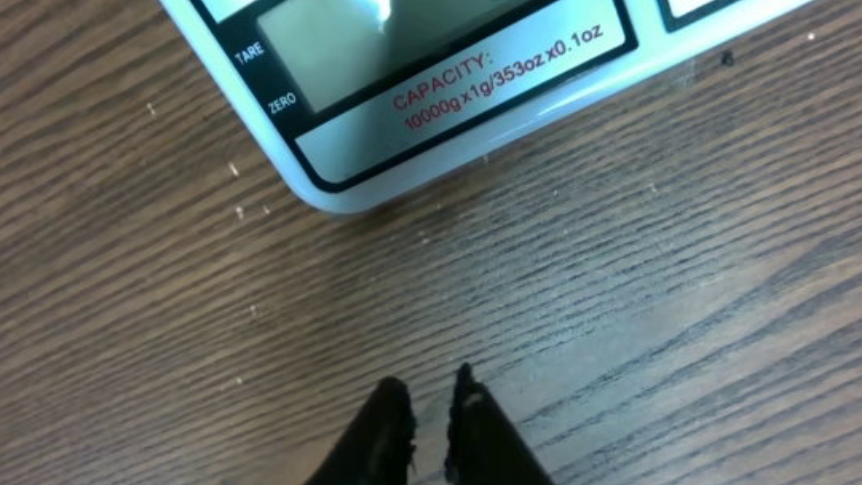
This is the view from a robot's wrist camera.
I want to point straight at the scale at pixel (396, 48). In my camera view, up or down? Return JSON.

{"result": "up"}

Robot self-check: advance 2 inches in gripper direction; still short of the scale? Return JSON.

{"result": false}

